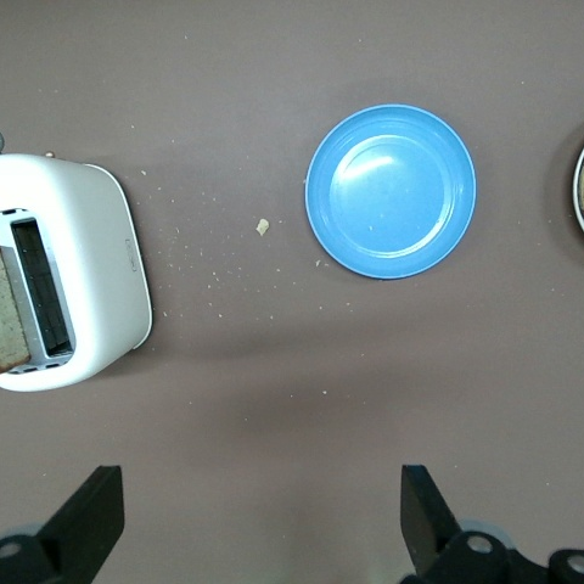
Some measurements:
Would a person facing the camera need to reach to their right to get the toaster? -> Yes.
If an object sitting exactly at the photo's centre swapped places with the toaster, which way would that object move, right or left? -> Left.
